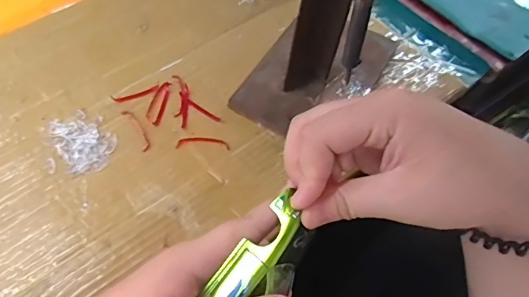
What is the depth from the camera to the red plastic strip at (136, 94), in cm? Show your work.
Edges: (113, 100), (159, 86)
True span across the view ~ 4.4 cm
Span in the image = sqrt((159 - 113)**2 + (100 - 86)**2) = 48 px
Focal length ~ 440 px
Depth = focal length * true span / span in the image = 440 * 4.4 / 48 = 40.3 cm
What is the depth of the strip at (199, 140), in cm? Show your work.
Edges: (176, 144), (229, 146)
True span across the view ~ 4.6 cm
Span in the image = sqrt((229 - 176)**2 + (146 - 144)**2) = 53 px
Depth = focal length * true span / span in the image = 440 * 4.6 / 53 = 38.2 cm
